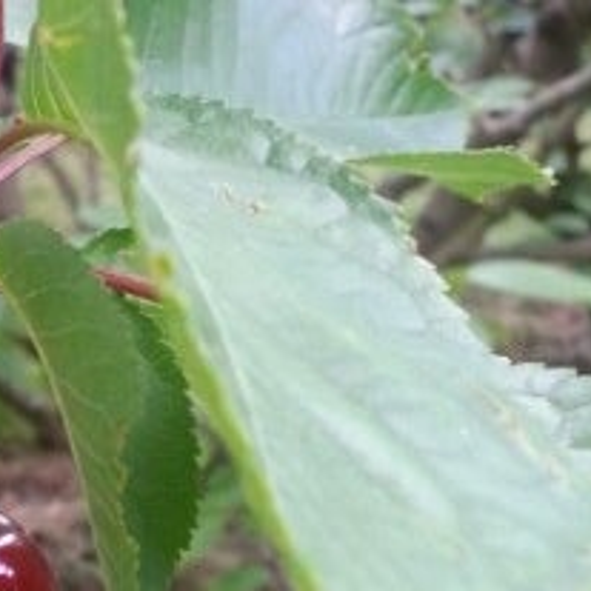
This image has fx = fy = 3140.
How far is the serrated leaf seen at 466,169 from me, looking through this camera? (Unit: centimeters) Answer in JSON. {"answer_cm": 39.7}
